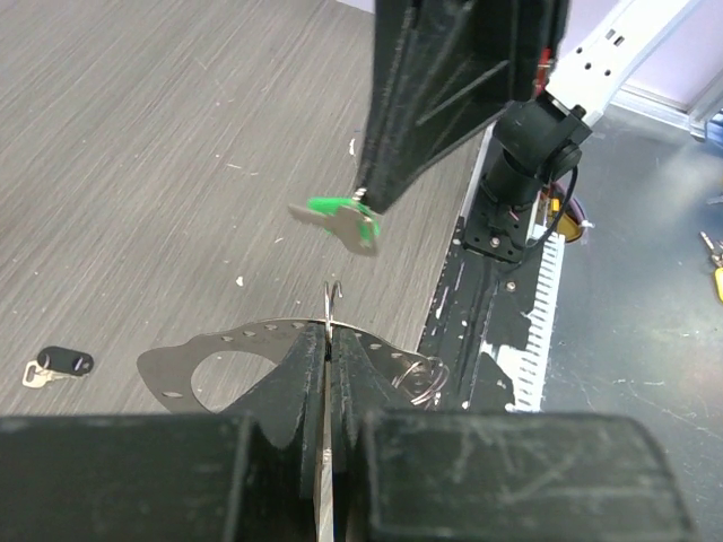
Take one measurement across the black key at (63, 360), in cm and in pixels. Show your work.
True size ≈ 4.8 cm
Opposite edges: (38, 354), (92, 368)
Apparent size = √((92 - 38)² + (368 - 354)²) = 56 px
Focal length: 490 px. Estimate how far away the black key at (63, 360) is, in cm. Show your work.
Depth = focal length × true size / apparent size = 490 × 4.8 / 56 = 42.0 cm
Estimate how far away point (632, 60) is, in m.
0.425
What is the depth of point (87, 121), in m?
0.578
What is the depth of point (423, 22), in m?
0.168
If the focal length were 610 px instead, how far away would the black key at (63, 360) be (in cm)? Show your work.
Depth = focal length × true size / apparent size = 610 × 4.8 / 56 = 52.3 cm
